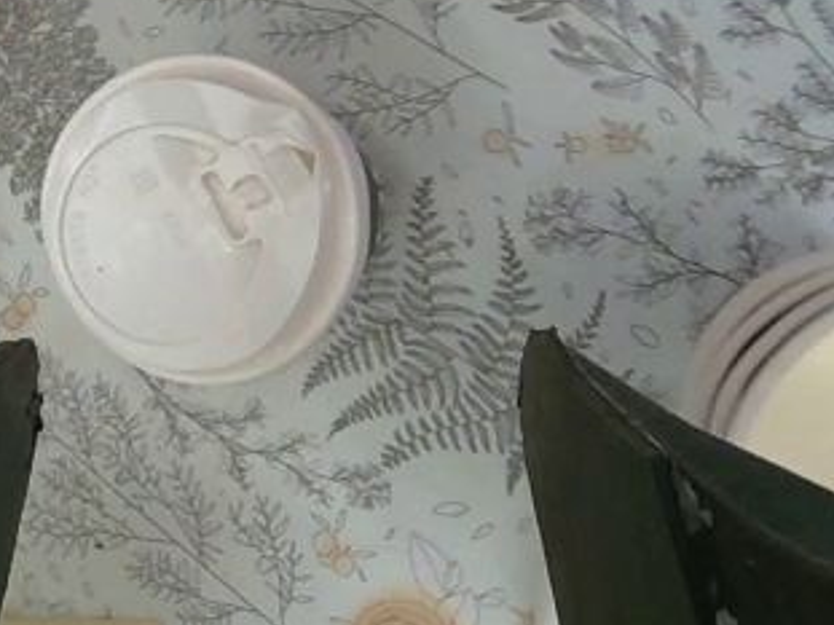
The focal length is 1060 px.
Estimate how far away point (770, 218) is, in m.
0.34
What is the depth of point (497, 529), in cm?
37.3
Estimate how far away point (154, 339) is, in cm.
27.9
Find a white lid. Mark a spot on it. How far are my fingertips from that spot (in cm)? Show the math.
Where the fingertips would meet: at (278, 365), depth ≈ 14.9 cm
White lid: at (207, 205), depth ≈ 27.7 cm
Ahead = object depth − fingertip depth = 27.7 − 14.9 = 12.8 cm
Right of the fingertips ≈ -2.0 cm
Down from the fingertips ≈ -2.5 cm
Distance = √(ahead² + right² + down²) = √(12.8² + (-2.0)² + (-2.5)²) = 13.2 cm
